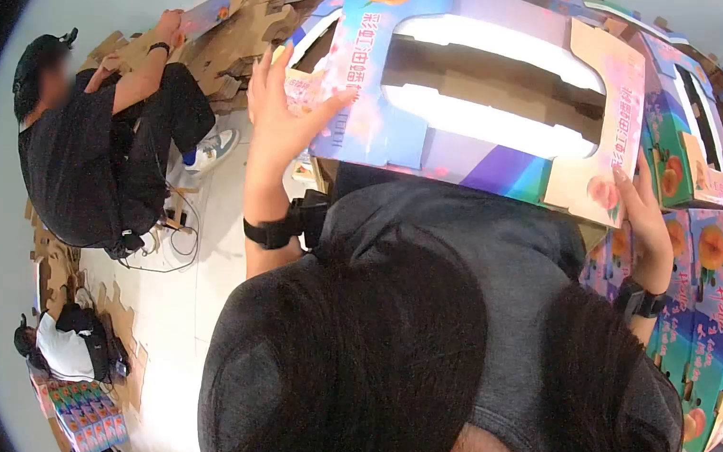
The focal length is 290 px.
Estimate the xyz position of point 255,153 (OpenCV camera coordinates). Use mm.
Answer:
(-112, -74, 283)

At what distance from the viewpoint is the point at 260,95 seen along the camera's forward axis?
0.284m

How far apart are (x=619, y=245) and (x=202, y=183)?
4.570ft

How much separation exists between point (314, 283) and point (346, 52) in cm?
24.8

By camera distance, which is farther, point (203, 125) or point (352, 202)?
point (203, 125)

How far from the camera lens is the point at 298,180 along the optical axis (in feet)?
2.852

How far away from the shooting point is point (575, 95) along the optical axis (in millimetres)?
304

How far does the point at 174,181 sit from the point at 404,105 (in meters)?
1.244

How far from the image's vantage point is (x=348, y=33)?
0.927ft

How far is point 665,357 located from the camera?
0.261m

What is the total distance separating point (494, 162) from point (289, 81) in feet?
1.749

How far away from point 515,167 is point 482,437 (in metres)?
0.263

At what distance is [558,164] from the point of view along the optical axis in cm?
26.0

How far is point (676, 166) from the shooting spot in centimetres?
27.8

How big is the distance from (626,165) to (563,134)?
98mm

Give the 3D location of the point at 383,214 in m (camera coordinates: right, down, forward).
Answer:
(0.030, -0.015, 0.387)

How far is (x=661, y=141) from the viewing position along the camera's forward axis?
311 millimetres

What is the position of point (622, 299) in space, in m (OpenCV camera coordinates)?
(0.302, 0.085, 0.231)

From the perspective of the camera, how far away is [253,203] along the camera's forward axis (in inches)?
11.73
